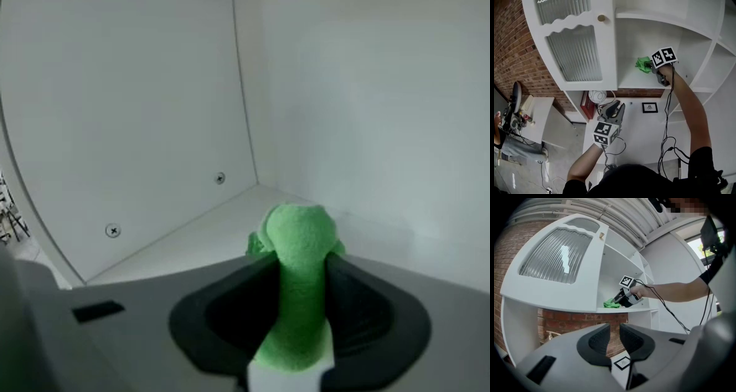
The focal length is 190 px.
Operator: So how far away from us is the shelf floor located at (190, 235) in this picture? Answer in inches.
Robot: About 8.6 inches
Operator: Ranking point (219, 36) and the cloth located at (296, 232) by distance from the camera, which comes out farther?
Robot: Point (219, 36)
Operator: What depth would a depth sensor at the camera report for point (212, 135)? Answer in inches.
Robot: About 8.7 inches
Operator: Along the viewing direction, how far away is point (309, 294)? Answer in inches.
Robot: About 3.9 inches
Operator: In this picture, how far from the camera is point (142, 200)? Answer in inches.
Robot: About 7.7 inches
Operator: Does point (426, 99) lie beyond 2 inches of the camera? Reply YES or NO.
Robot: YES
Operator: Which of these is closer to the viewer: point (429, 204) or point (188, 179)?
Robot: Point (429, 204)
